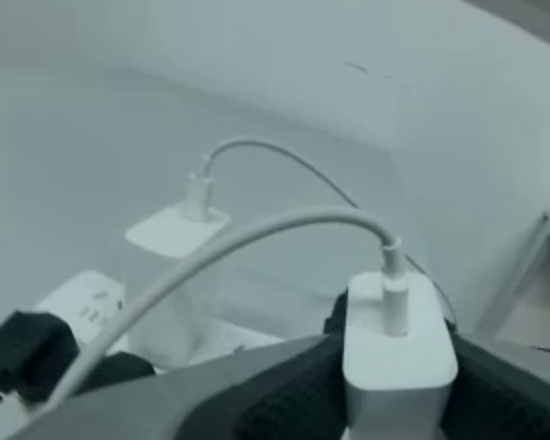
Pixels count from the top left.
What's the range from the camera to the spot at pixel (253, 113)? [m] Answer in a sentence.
The camera depth at the spot at pixel (253, 113) is 0.925 metres.
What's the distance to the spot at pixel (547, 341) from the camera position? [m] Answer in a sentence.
The distance between the lens and the spot at pixel (547, 341) is 1.044 metres.
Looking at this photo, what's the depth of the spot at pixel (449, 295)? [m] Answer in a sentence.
The camera's distance to the spot at pixel (449, 295) comes out to 1.109 metres.
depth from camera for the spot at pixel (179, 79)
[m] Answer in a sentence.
The camera sees the spot at pixel (179, 79) at a depth of 1.119 metres.
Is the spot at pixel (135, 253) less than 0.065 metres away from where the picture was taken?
no
